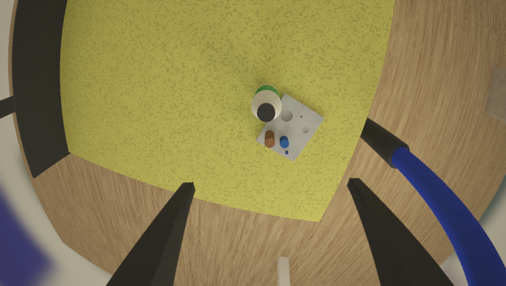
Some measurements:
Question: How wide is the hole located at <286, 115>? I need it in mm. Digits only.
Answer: 31

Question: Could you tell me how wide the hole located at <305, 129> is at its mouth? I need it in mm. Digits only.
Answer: 17

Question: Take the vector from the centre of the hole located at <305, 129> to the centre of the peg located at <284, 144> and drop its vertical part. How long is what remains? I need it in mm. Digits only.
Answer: 62

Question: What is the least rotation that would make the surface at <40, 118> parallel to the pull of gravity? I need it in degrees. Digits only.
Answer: 0

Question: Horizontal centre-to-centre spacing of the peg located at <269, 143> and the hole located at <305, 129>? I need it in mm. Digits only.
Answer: 93

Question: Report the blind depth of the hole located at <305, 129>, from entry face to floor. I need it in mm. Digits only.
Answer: 4

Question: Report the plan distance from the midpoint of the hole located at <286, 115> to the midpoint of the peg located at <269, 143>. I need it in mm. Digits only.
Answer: 66

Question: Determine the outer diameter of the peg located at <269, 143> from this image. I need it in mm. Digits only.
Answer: 25

